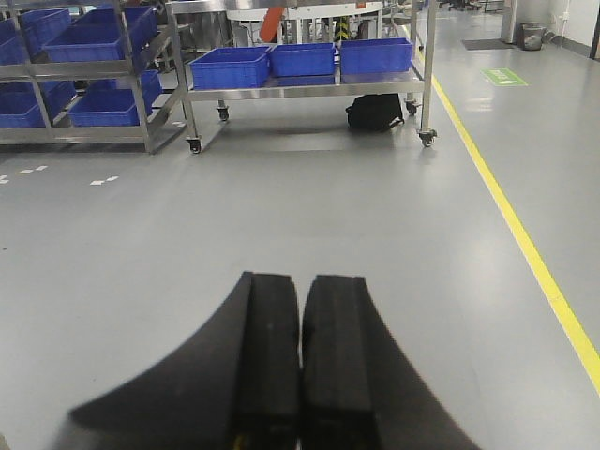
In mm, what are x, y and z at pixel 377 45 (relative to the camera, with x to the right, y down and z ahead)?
(534, -987, 2872)

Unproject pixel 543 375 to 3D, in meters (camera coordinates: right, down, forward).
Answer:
(0.646, 0.436, 1.196)

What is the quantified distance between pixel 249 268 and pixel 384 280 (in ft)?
1.591

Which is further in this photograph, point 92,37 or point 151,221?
point 92,37

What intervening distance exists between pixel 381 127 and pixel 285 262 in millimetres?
1593

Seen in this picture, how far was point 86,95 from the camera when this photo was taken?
3147 mm

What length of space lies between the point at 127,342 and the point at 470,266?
3.796 feet

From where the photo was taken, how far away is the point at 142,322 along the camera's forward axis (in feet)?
4.814

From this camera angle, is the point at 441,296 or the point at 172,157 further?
the point at 172,157

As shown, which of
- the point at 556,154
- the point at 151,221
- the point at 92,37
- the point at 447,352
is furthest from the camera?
the point at 92,37

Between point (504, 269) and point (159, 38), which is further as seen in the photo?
point (159, 38)

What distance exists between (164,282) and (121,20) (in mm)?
1751

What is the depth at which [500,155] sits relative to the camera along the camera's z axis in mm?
2552

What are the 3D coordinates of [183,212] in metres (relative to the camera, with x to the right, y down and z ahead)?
(-0.493, 0.032, 2.129)

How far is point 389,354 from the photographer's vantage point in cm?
8.6

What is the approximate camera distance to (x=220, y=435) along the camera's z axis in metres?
0.061

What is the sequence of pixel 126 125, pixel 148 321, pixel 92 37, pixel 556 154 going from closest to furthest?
pixel 148 321 < pixel 556 154 < pixel 126 125 < pixel 92 37

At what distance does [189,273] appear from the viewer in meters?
1.694

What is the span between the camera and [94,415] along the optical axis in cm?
6.4

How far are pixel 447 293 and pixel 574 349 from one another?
0.369 m

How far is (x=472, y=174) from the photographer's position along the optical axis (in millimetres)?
2330

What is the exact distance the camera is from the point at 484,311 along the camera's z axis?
1426mm

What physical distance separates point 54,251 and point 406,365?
6.779ft
